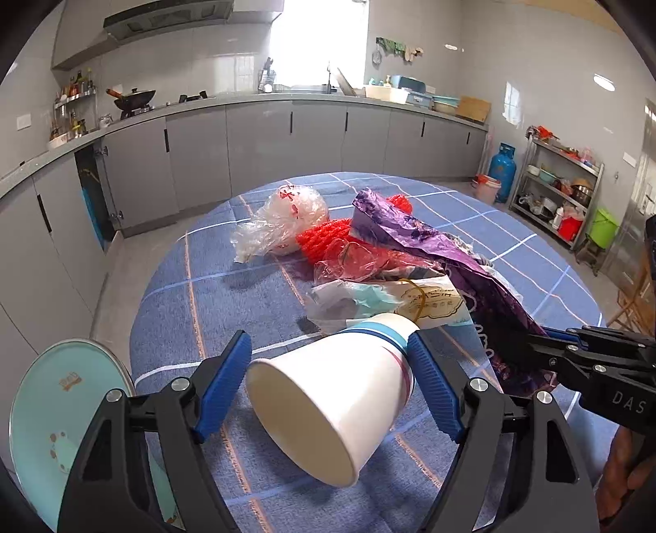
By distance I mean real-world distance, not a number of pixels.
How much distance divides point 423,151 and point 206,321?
250.1 centimetres

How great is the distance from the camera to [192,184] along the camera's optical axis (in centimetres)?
140.8

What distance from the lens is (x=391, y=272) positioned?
177mm

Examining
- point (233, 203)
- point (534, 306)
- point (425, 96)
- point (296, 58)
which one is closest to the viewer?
point (534, 306)

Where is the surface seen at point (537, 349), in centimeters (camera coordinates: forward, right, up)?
(9.7, 11.4, -4.3)

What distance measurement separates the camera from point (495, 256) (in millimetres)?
295

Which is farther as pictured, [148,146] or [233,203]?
[148,146]

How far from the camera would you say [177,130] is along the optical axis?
1.151 m

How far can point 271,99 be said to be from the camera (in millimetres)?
1313

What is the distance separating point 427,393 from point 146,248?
1.661 m

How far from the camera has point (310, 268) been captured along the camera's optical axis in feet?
0.801

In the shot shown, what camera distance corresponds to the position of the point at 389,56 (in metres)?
1.877

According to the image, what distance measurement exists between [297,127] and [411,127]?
1077 millimetres

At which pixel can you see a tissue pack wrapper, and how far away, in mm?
(430, 303), 165 mm

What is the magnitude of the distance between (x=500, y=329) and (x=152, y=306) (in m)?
0.262

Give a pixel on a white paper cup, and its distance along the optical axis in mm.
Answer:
(328, 406), 71 mm

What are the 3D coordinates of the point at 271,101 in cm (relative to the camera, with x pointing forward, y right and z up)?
(132.2, -36.1, 106.8)

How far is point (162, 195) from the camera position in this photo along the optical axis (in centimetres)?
133.0

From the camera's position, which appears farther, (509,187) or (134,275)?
(509,187)
